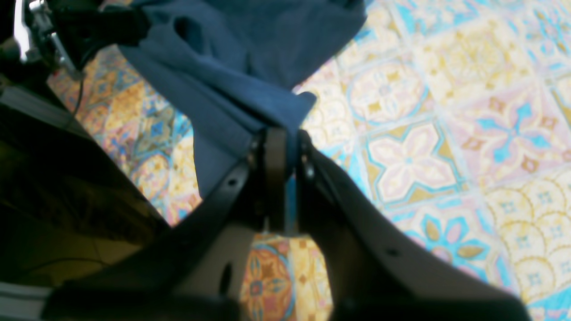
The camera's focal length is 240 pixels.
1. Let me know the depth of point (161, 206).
35.1cm
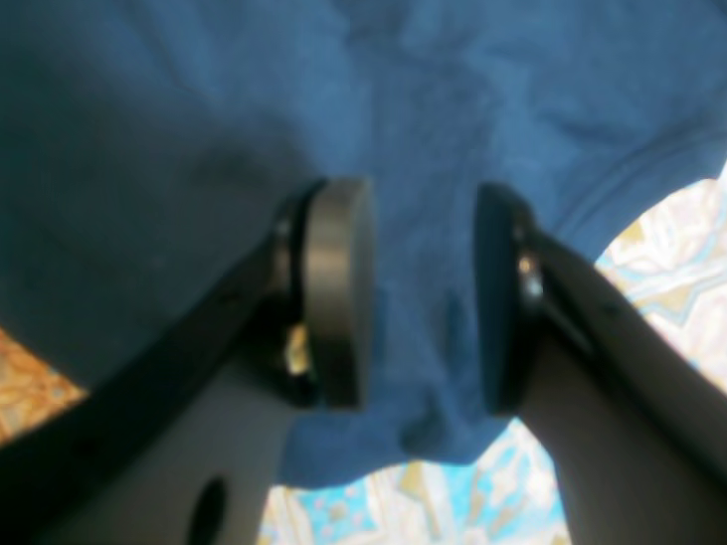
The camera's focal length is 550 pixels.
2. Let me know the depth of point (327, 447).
23.5cm
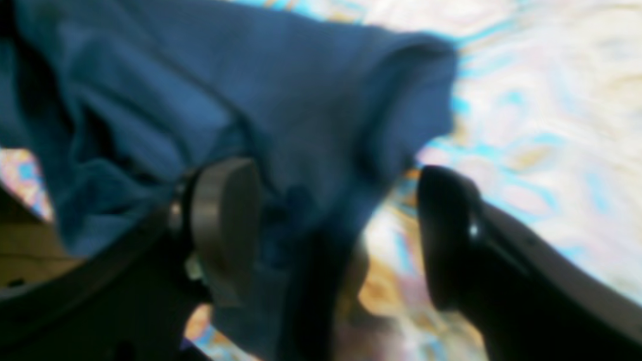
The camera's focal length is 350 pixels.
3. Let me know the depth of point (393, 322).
15.5cm
